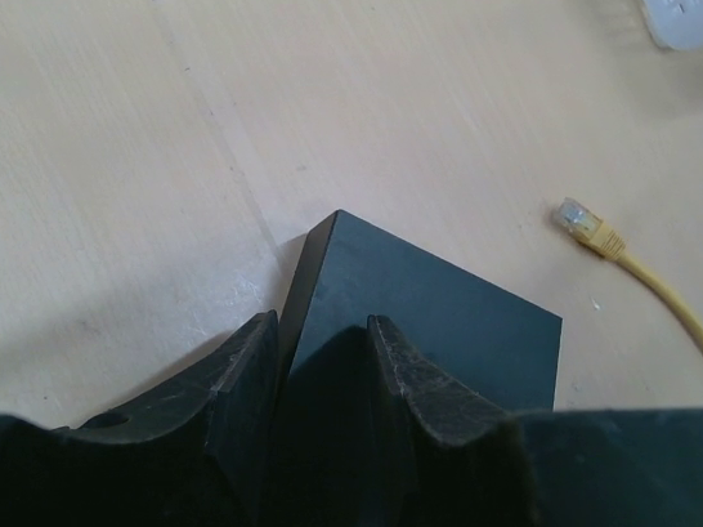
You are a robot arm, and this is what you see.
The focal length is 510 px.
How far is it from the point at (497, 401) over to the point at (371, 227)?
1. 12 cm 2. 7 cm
2. 7 cm
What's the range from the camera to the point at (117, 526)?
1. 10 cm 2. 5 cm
2. 5 cm
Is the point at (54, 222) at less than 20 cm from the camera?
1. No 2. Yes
2. Yes
